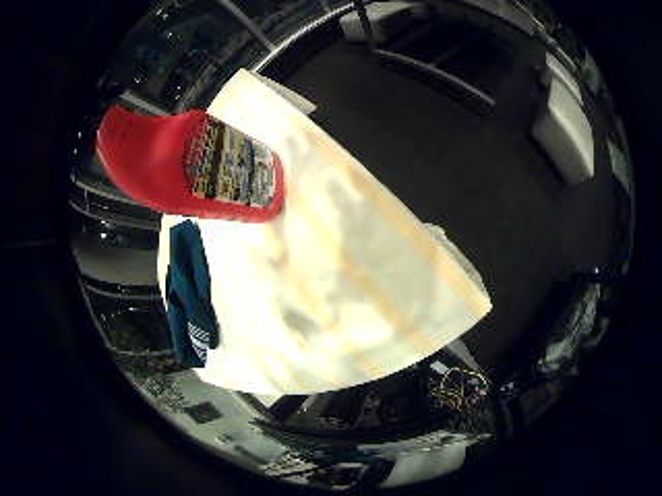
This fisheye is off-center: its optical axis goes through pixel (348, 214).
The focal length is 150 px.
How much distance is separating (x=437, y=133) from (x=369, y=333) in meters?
0.96

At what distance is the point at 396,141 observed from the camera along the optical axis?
82.5 cm

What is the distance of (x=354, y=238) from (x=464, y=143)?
3.012 ft

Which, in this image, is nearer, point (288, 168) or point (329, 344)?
point (329, 344)

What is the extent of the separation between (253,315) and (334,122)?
1.07 m

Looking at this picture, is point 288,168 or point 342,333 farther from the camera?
point 288,168

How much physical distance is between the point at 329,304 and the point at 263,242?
0.12 metres

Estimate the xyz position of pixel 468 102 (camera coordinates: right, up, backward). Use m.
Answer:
(0.741, 0.664, -0.710)

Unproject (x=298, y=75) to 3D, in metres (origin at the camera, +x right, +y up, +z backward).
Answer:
(-0.534, 1.326, -1.221)

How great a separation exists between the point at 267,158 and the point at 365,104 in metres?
1.00

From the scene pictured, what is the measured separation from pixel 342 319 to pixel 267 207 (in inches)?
5.71

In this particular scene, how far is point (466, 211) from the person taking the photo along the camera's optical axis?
0.67m

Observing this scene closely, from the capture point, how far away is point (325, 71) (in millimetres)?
1113

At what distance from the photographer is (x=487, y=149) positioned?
0.66m

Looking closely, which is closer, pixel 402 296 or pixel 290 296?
pixel 402 296

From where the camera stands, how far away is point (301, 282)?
164 millimetres

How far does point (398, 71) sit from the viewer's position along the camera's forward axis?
2.954ft

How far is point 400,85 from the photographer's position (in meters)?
0.87

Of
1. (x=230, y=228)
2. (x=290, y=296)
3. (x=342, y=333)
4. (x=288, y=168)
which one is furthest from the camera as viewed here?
(x=230, y=228)

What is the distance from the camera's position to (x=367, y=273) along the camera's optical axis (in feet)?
0.47

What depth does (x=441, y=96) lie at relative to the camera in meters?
0.78

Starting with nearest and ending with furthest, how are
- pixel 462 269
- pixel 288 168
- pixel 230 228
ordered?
pixel 462 269
pixel 288 168
pixel 230 228

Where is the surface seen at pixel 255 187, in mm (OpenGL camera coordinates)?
(-98, 20, -143)
